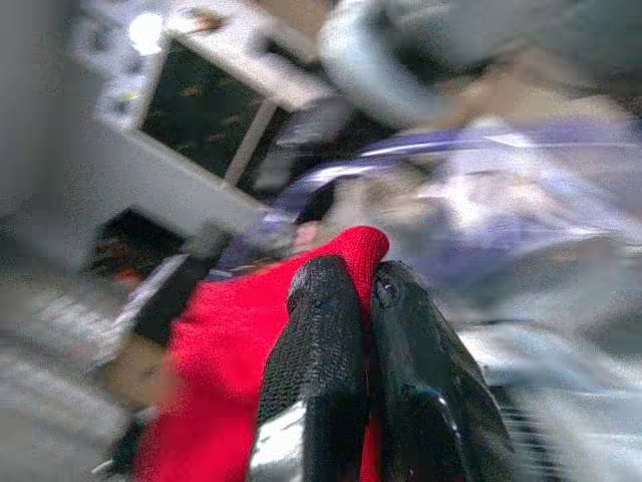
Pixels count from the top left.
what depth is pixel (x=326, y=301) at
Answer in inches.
3 in
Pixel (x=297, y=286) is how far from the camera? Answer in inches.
3 in
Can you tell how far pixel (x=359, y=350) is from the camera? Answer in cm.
6 cm
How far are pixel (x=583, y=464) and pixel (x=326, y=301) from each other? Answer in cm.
17 cm
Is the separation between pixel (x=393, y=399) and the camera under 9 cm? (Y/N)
Y
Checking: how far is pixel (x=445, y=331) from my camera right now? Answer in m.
0.07 m
